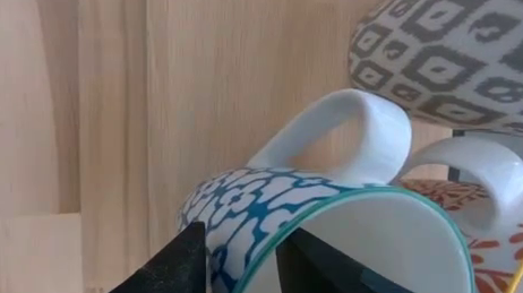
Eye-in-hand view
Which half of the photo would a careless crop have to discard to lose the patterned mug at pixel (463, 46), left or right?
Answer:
Right
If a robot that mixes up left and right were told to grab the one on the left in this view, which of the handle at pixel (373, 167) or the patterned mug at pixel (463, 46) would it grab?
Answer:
The patterned mug
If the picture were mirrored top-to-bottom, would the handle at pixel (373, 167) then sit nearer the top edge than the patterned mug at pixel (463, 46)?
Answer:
Yes
